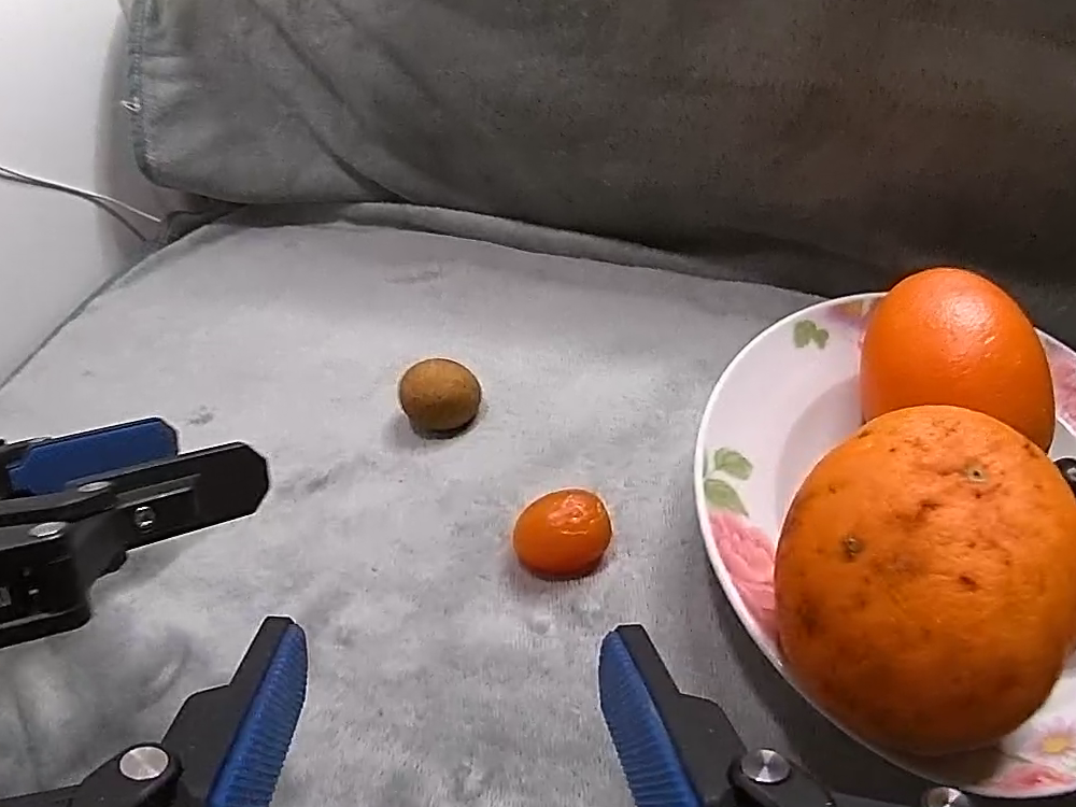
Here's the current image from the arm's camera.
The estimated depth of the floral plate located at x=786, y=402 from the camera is 0.194 m.
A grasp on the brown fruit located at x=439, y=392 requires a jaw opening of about 0.030 m.
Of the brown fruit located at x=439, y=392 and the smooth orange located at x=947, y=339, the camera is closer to the smooth orange.
